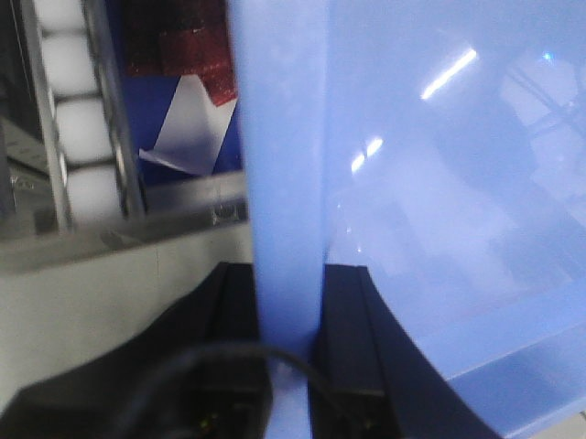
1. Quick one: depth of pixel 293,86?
approx. 7.0 centimeters
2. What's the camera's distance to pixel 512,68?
approx. 19.0 centimeters
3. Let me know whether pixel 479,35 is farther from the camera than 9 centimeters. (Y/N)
Y
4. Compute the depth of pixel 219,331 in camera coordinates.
approx. 8.4 centimeters
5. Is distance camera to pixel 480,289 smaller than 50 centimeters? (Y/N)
Y
